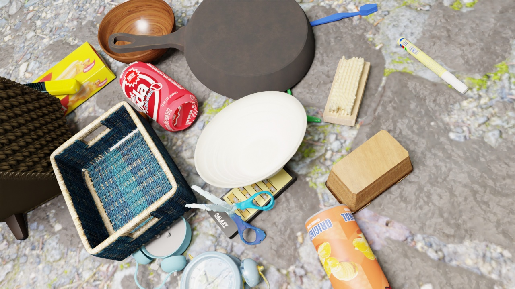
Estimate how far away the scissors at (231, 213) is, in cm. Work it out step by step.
Edge pixels: (186, 204), (274, 204)
Physical size across the line of sight ≈ 12.1 cm
Size in pixels = 274 - 186 = 88 px
Focal length ≈ 370 px
Depth = focal length × physical size / size in pixels = 370 × 12.1 / 88 = 50.9 cm
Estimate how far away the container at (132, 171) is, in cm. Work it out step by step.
Edge pixels: (78, 131), (151, 239)
Physical size across the line of sight ≈ 18.8 cm
Size in pixels = √((151 - 78)² + (239 - 131)²) = 130 px
Depth = focal length × physical size / size in pixels = 370 × 18.8 / 130 = 53.5 cm
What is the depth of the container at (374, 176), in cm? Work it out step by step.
Edge pixels: (334, 197), (402, 146)
Physical size across the line of sight ≈ 11.5 cm
Size in pixels = √((402 - 334)² + (197 - 146)²) = 85 px
Depth = focal length × physical size / size in pixels = 370 × 11.5 / 85 = 50.1 cm
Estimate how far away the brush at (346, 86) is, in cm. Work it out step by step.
Edge pixels: (356, 57), (337, 124)
Physical size across the line of sight ≈ 10.8 cm
Size in pixels = √((356 - 337)² + (124 - 57)²) = 70 px
Depth = focal length × physical size / size in pixels = 370 × 10.8 / 70 = 57.1 cm
